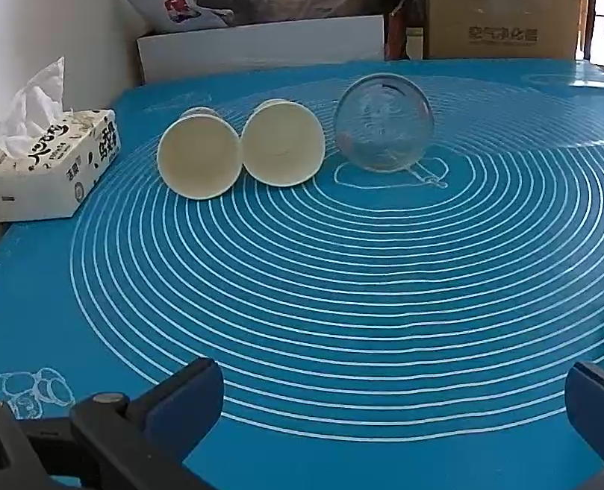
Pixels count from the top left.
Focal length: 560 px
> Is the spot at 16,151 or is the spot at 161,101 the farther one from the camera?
spot at 161,101
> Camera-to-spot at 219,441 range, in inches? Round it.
10
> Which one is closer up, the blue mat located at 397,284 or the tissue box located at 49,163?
blue mat
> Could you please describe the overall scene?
Two pale cups and a clear round container lie on their sides on a blue surface patterned with white curved lines. A pack of tissues sits at the left, and boxes stand along the back. Dark gripper fingers reach in from the lower edges.
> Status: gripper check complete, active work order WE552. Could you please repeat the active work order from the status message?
The active work order is WE552.
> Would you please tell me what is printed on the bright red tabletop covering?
The covering is actually blue rather than red, and it's printed with white curved lines.
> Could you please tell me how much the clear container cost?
I can't tell the clear container's price from the photo.
